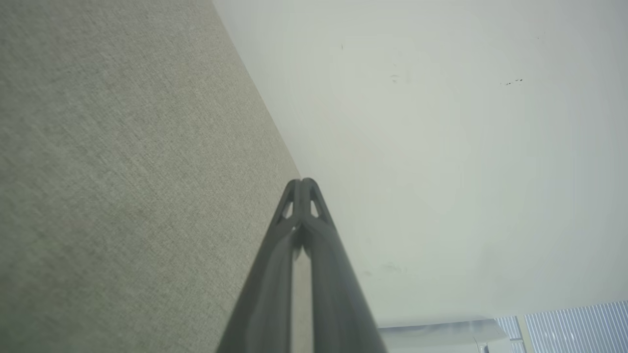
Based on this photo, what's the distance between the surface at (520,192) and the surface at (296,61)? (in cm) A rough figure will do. 73 cm
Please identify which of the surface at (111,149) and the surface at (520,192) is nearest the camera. the surface at (111,149)
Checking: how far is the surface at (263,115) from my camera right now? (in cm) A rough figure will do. 35 cm
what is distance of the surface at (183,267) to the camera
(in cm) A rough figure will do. 17 cm
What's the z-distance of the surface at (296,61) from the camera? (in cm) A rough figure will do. 56 cm
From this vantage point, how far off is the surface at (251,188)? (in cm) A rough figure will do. 27 cm
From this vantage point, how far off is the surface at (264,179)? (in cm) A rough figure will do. 30 cm
